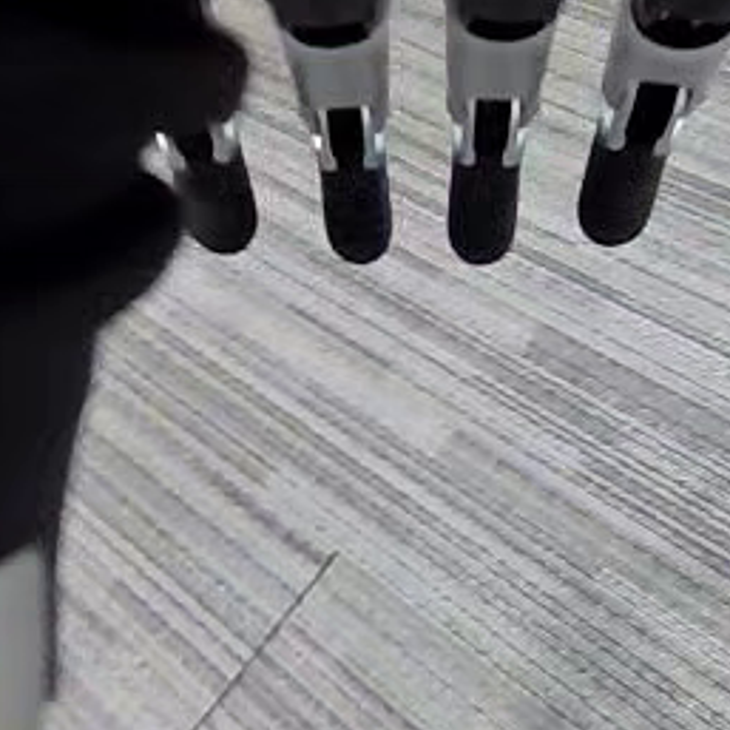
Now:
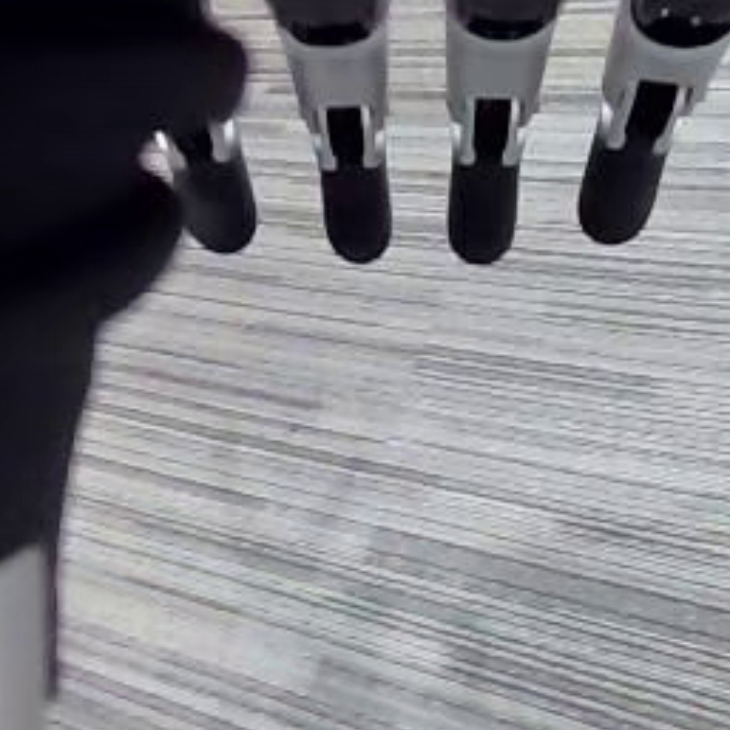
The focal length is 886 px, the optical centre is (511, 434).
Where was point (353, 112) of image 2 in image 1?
on the gripper
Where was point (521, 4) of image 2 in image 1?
on the gripper
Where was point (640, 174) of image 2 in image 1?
on the gripper
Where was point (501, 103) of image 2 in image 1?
on the gripper
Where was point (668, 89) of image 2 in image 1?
on the gripper
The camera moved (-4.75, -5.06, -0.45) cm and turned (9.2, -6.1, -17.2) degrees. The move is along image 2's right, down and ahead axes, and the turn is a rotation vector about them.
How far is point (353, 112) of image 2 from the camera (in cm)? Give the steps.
Same point in image 1: it moves with the camera, so can't triangulate
Depth ≈ 13.9 cm
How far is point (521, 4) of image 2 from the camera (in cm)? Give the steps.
Same point in image 1: it moves with the camera, so can't triangulate
Depth ≈ 13.2 cm
